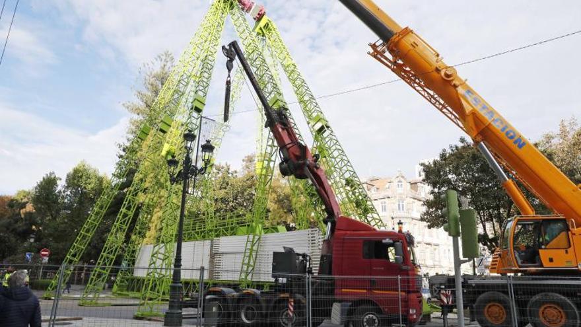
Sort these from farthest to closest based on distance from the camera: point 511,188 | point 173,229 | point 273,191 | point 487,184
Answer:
point 273,191 > point 487,184 > point 173,229 > point 511,188

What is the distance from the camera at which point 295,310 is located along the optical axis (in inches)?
391

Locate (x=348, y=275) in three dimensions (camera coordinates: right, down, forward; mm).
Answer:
(1540, 2958, 10203)

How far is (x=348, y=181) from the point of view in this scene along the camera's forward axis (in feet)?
69.9

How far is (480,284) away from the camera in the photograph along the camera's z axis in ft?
35.9

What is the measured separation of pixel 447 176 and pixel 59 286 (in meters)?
21.4

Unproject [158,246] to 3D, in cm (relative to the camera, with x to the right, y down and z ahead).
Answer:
(-582, 365, 1711)

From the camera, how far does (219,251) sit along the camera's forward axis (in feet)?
70.0

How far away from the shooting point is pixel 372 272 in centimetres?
1026

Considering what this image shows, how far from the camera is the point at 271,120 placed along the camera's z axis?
1297cm

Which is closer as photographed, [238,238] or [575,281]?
[575,281]

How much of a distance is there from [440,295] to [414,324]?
1.98 m

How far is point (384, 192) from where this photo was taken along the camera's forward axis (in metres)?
63.4

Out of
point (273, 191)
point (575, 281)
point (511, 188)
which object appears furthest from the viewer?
point (273, 191)

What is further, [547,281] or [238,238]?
[238,238]

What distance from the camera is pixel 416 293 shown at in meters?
10.2

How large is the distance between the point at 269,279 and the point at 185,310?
3752mm

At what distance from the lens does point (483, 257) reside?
22172 mm

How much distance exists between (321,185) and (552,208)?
6448mm

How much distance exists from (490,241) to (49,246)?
36.7 meters

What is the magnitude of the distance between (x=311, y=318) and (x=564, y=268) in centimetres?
680

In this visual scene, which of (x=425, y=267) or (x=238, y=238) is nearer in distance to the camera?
(x=238, y=238)

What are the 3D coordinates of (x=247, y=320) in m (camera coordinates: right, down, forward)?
(-1.21, 4.37, 10.82)
